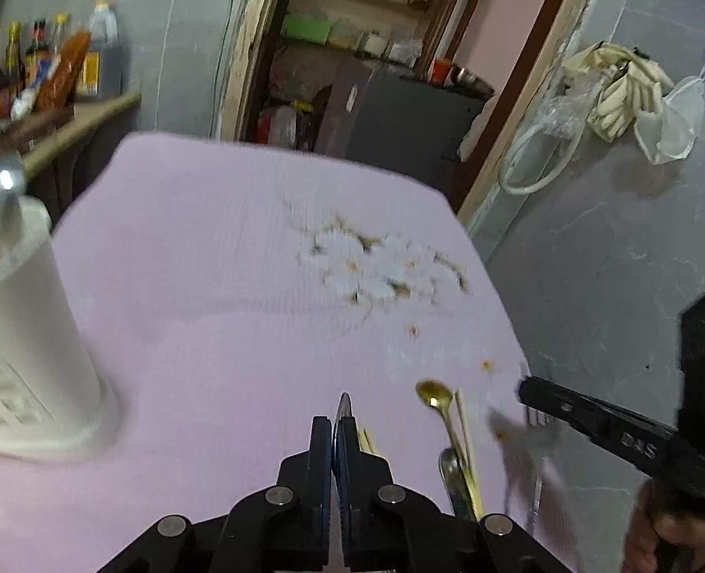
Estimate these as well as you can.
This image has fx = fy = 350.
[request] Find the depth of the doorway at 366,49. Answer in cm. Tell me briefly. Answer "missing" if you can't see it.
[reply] Close to 160.7 centimetres.
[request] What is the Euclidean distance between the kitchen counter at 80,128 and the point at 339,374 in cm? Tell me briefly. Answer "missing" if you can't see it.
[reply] I get 60.9 centimetres.
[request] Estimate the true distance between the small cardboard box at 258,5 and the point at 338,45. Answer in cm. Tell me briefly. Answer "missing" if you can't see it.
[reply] missing
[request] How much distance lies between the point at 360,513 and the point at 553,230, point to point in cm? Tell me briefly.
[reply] roughly 92.5 centimetres
